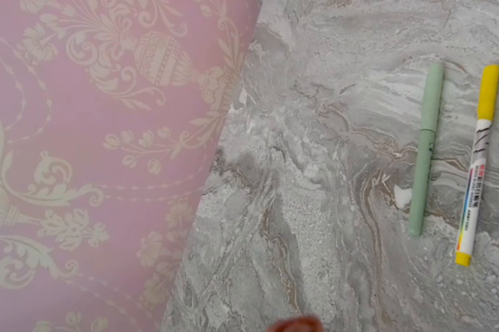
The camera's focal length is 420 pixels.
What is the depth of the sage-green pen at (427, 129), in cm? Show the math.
Actual size ~ 13.8 cm
Endpoints: (413, 236), (437, 62)
Size in pixels = sqrt((437 - 413)**2 + (236 - 62)**2) = 176 px
Depth = focal length * actual size / size in pixels = 420 * 13.8 / 176 = 32.9 cm
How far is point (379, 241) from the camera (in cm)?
35.7
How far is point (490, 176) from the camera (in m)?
0.301
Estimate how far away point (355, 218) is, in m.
0.386
